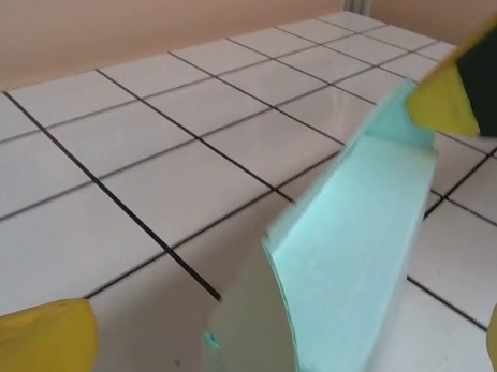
Query: The pale turquoise thin-card paper box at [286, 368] within 0.9 inches of the fingers' ends?
Result: Yes.
